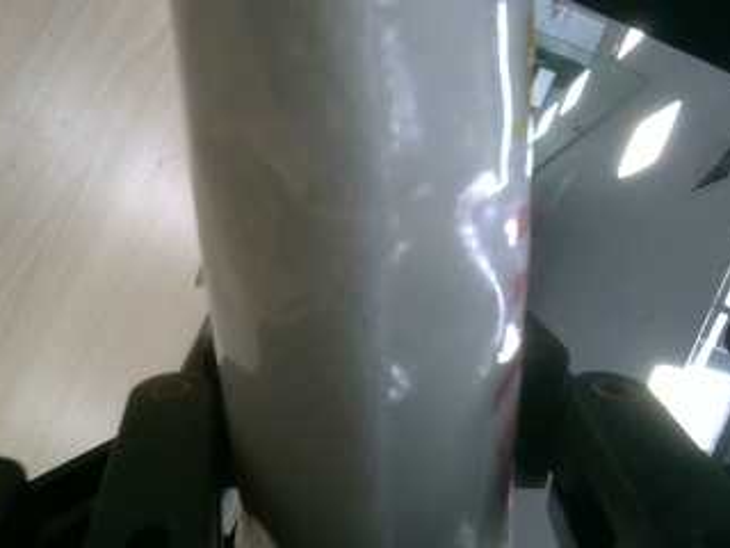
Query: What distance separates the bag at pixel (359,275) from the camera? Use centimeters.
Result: About 5.7 cm from the camera.
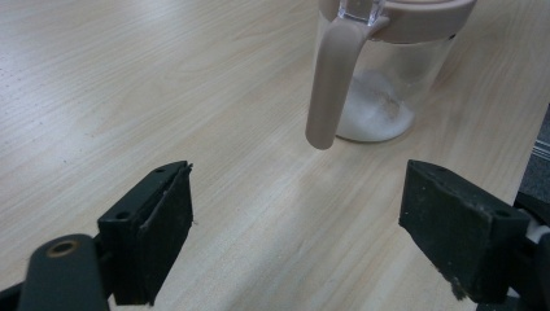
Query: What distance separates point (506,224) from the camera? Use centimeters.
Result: About 6.2 cm from the camera.
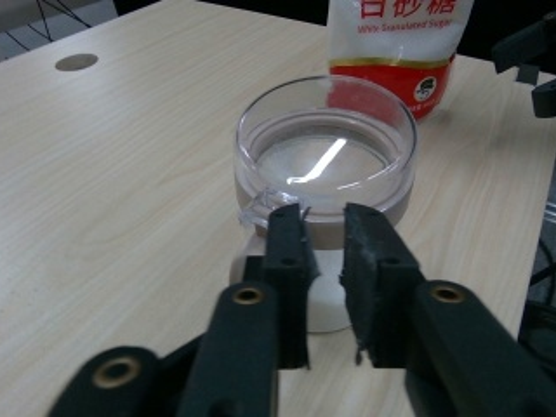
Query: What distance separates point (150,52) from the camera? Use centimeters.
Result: About 47.3 cm from the camera.
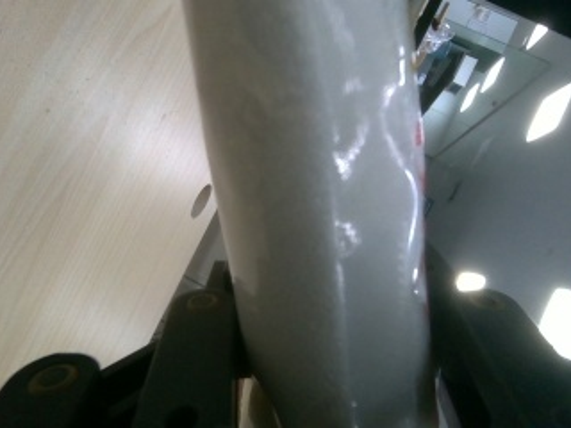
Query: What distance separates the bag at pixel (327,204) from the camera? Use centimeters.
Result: About 5.9 cm from the camera.
